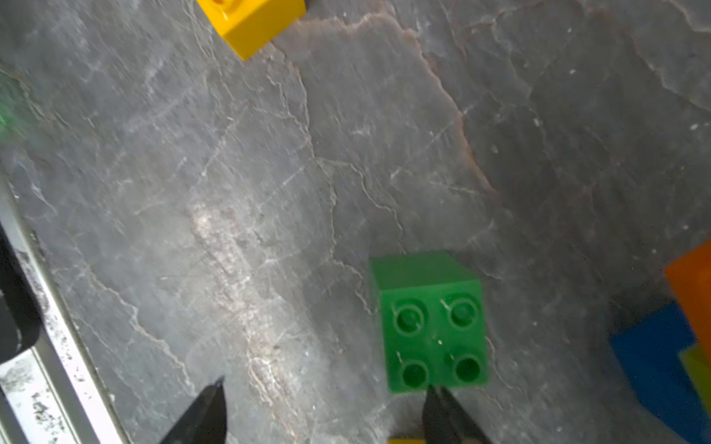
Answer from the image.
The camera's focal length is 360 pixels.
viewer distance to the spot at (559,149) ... 5.8 inches
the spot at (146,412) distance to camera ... 6.1 inches
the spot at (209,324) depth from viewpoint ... 5.9 inches
